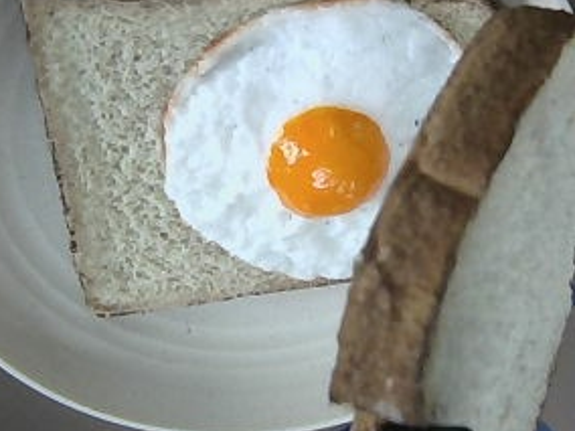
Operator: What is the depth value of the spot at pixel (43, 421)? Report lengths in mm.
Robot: 350 millimeters
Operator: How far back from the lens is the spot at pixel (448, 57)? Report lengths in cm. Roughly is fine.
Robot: 25 centimeters
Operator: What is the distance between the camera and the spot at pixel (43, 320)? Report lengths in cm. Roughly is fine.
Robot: 30 centimeters
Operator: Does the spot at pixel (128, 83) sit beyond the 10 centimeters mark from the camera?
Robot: Yes
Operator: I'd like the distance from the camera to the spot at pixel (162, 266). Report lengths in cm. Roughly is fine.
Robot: 29 centimeters
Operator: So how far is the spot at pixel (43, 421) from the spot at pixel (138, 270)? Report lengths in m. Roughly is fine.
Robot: 0.09 meters
